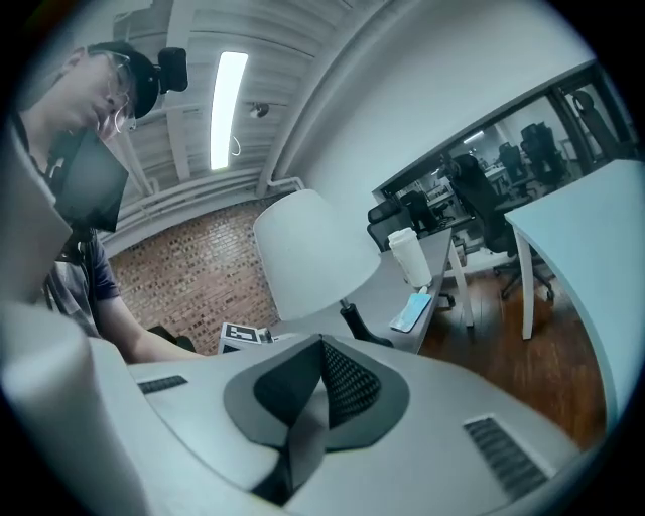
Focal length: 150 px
<question>Taking the point at (447, 342) as the reference, how far behind it is the point at (302, 178) in depth, in m?</question>
<answer>1.75 m</answer>
<question>which is deeper the point at (327, 216) or the point at (427, 261)</question>
<answer>the point at (427, 261)</answer>
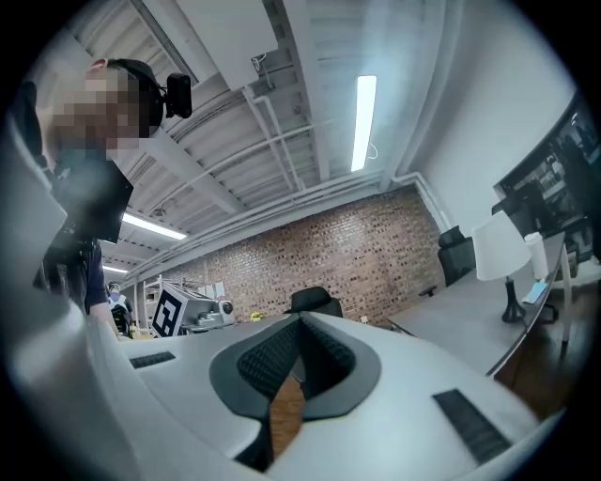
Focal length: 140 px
<question>Taking the point at (246, 169) as the reference, how far behind it is the point at (272, 221) in depth, in m?</question>
<answer>0.74 m</answer>
<question>which is deeper the point at (188, 276) or the point at (409, 245)</question>
<answer>the point at (188, 276)</answer>
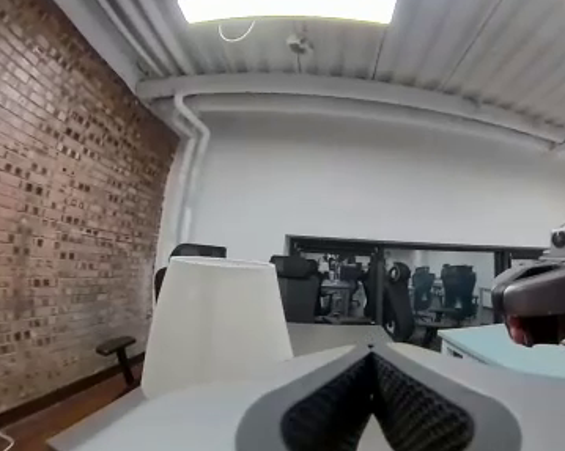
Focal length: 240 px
<question>Taking the point at (386, 71) as the reference, how far behind it is the point at (433, 283) in depth, in m?</question>
<answer>0.29 m</answer>
<question>which is deeper the point at (532, 46) or the point at (150, 201)</question>
<answer>the point at (150, 201)</answer>
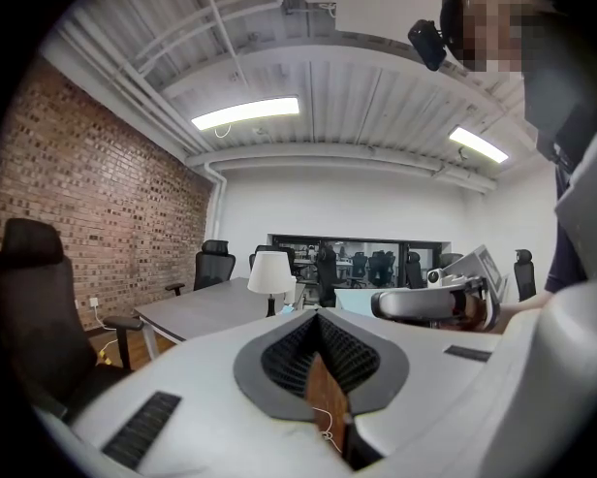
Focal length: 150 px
<question>which is deeper the point at (374, 274) or the point at (237, 115)</question>
<answer>the point at (374, 274)</answer>
